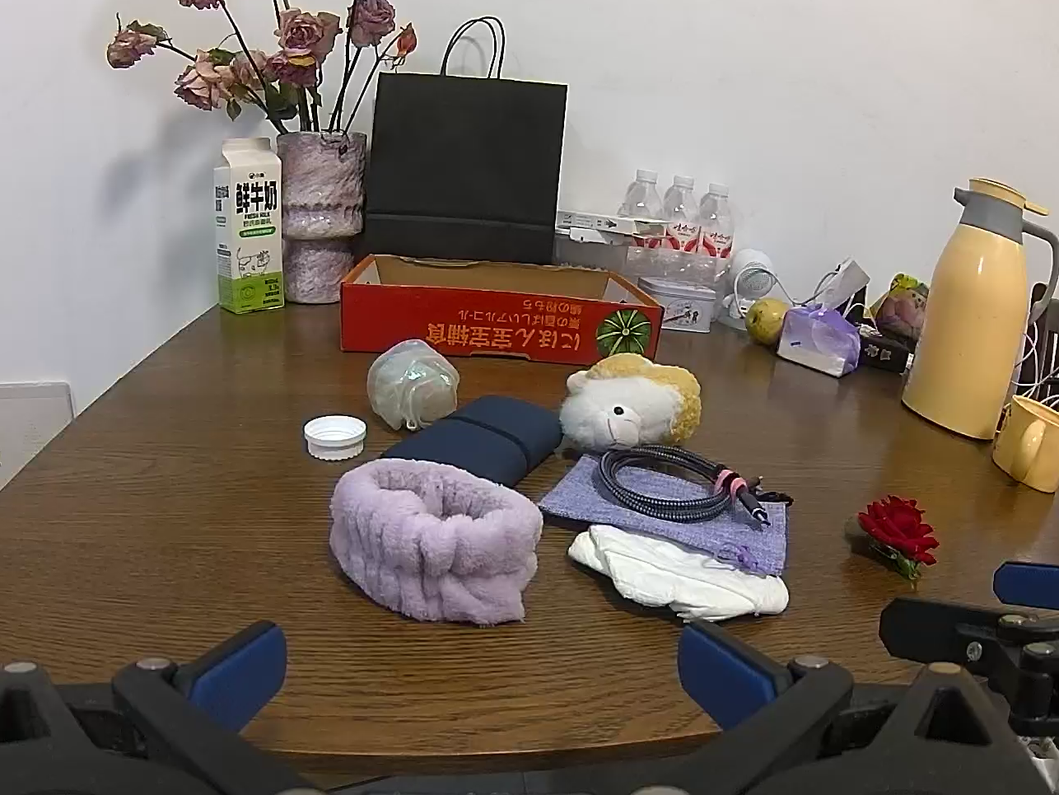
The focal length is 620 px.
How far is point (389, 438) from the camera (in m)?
0.433
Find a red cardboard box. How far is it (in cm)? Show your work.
Pixel: (474, 310)
Endpoints: (341, 301), (660, 321)
Span in the image = sqrt((660 - 341)^2 + (321 - 301)^2) = 320 px
True span: about 32.8 cm
Depth = focal length * true span / span in the image = 620 * 32.8 / 320 = 63.5 cm
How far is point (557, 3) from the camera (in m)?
0.731
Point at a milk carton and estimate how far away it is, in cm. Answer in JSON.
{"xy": [249, 257], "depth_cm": 73.1}
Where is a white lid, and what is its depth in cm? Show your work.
Pixel: (332, 436)
Endpoints: (306, 440), (365, 435)
Span in the image = sqrt((365 - 306)^2 + (440 - 435)^2) = 59 px
True span: about 3.9 cm
Depth = focal length * true span / span in the image = 620 * 3.9 / 59 = 41.0 cm
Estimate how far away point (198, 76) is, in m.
0.550
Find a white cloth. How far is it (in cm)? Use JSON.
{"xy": [652, 570], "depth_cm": 29.3}
